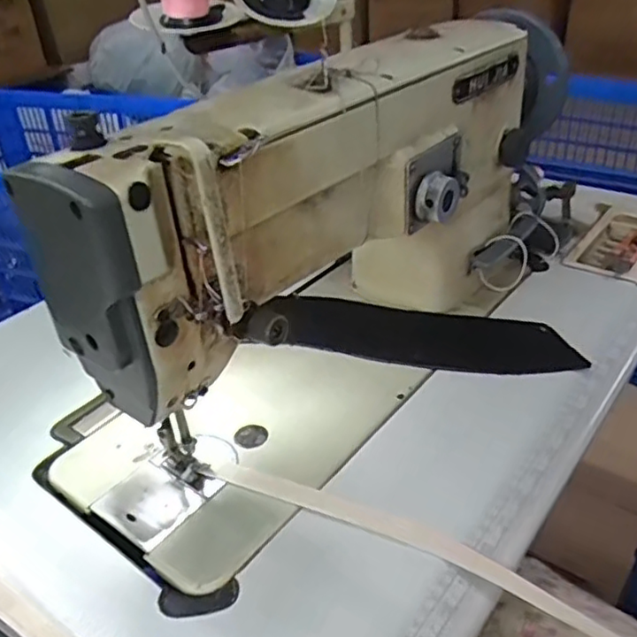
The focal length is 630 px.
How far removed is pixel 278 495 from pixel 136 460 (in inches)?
4.50

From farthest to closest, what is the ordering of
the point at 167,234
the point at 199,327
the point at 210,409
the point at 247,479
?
1. the point at 210,409
2. the point at 247,479
3. the point at 199,327
4. the point at 167,234

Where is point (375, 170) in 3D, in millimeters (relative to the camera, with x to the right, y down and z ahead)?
(40, -103, 442)

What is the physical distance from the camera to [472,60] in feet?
1.586

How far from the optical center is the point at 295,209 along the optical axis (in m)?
0.396

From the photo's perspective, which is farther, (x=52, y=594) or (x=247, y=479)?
(x=247, y=479)

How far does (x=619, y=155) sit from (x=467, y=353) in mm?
1916

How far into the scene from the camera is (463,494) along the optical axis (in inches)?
19.78

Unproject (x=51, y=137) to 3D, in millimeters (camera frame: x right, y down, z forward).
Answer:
(-667, -453, 1589)

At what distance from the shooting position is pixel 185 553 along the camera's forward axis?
1.279 ft

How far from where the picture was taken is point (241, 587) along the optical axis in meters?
0.371

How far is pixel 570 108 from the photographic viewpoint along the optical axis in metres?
2.017

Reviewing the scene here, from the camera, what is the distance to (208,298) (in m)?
0.355

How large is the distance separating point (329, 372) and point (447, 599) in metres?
0.210

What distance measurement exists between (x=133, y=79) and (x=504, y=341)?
2050 millimetres

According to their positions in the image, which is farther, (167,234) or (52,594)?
(52,594)

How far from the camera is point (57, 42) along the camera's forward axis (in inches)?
86.54

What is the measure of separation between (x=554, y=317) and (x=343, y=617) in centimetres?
33.4

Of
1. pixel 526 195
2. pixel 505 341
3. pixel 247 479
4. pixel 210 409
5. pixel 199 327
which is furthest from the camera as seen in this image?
pixel 526 195

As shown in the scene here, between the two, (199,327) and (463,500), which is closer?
(199,327)

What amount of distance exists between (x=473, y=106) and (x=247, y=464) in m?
0.332

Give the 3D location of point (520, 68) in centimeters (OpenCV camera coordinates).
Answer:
(17.7, -21.9, 55.6)

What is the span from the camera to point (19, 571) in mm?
385
